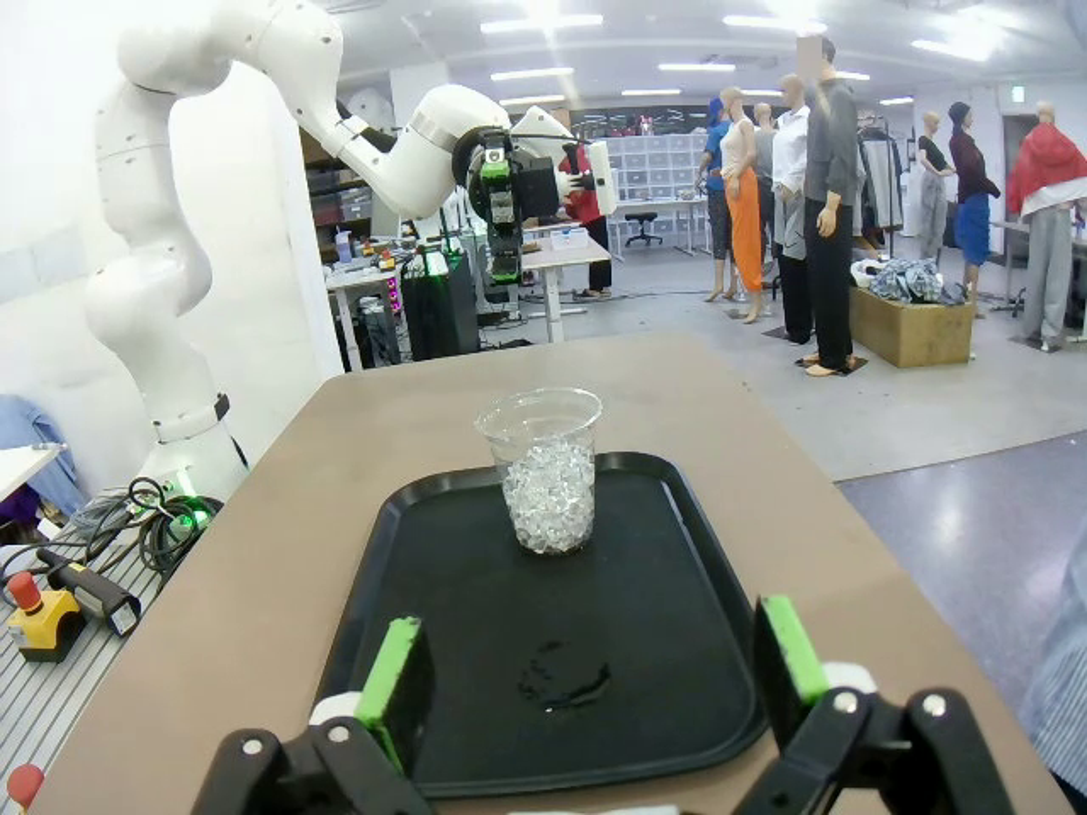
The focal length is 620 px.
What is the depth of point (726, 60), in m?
5.22
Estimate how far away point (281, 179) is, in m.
1.68
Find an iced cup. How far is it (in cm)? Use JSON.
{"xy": [544, 467], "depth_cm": 39.6}
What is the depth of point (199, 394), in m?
0.79
